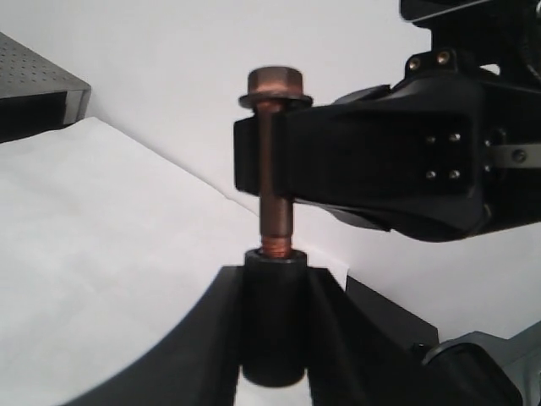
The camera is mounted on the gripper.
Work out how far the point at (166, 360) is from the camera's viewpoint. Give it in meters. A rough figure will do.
Approx. 0.07 m.
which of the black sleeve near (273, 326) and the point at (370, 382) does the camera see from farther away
The black sleeve near (273, 326).
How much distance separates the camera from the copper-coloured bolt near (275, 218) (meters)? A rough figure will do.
Approx. 0.11 m.
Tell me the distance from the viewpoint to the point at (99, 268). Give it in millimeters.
Approx. 504 mm.
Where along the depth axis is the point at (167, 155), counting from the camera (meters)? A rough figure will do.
Approx. 0.79 m.
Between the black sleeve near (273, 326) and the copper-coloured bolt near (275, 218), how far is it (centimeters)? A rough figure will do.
Approx. 3 cm.
